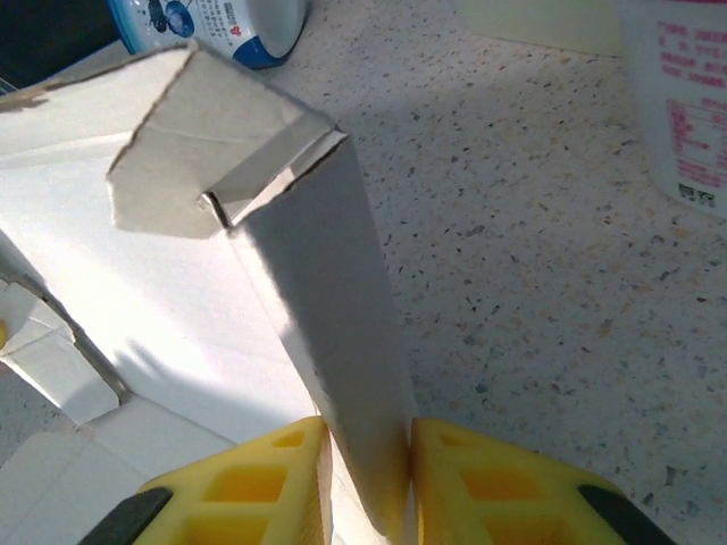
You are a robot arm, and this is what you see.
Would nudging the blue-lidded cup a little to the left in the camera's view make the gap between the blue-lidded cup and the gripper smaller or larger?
larger
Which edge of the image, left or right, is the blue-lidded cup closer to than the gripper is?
left
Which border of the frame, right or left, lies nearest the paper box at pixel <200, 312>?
left
